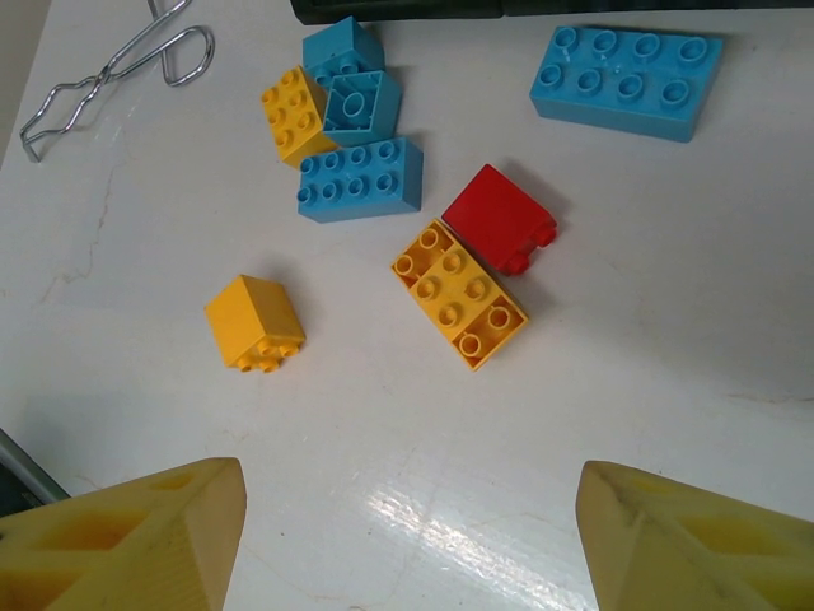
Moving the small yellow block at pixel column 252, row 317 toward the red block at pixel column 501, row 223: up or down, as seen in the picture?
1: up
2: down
1
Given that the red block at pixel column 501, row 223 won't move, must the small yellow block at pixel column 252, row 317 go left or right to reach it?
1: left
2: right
2
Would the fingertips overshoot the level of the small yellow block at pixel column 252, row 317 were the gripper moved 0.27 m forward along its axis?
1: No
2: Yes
2
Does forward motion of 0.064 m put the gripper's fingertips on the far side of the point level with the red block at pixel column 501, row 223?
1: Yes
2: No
2
